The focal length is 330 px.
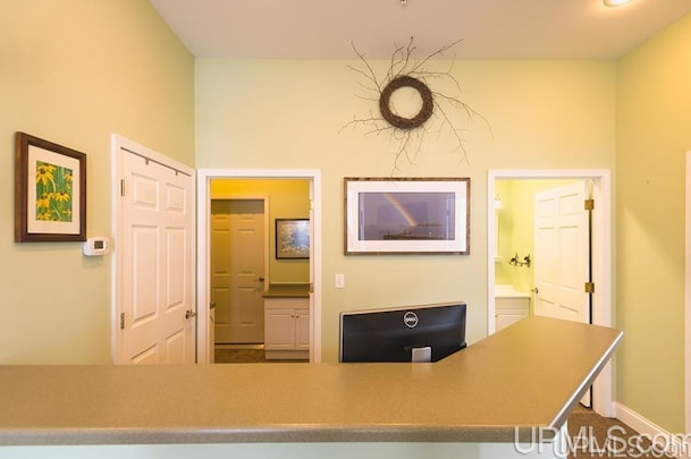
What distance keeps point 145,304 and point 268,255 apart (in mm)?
2521

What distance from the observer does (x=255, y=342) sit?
15.0 ft

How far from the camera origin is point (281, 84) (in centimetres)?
267

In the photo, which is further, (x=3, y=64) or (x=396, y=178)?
(x=396, y=178)

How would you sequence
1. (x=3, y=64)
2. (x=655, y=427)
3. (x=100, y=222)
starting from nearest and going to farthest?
(x=3, y=64)
(x=100, y=222)
(x=655, y=427)

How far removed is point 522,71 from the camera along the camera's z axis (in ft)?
8.79

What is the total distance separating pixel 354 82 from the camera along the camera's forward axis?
267 cm

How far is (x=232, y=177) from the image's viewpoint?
268 cm

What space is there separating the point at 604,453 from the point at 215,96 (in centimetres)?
383

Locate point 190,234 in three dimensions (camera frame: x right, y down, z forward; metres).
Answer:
(-1.20, 0.04, 2.57)

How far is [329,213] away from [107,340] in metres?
1.63

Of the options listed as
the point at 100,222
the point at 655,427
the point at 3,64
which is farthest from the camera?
the point at 655,427

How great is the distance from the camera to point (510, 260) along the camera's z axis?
417 centimetres

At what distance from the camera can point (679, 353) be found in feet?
7.17

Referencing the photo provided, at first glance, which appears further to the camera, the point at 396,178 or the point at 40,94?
the point at 396,178

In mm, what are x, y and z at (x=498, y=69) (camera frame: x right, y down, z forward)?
(1234, -1286, 2680)

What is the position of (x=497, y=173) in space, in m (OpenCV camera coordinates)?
(1.23, -0.45, 2.67)

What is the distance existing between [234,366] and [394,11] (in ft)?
7.20

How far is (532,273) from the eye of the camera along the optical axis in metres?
3.62

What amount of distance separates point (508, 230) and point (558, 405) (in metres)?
3.80

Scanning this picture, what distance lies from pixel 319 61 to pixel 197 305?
2.18 meters

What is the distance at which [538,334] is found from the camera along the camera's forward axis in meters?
1.40
